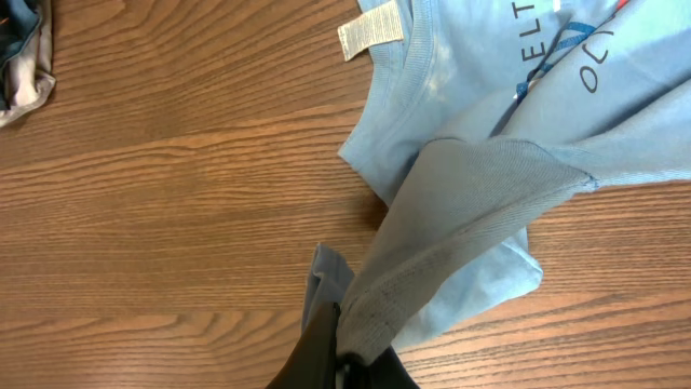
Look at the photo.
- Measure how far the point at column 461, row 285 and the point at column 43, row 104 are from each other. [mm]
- ~404 millimeters
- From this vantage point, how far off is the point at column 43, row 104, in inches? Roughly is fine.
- ~13 inches
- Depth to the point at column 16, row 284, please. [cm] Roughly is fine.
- ~37 centimeters
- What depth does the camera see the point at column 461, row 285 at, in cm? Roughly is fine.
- ~25 centimeters
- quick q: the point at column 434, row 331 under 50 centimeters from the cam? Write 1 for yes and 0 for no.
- 1
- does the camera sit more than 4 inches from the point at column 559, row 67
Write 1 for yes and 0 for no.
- 1
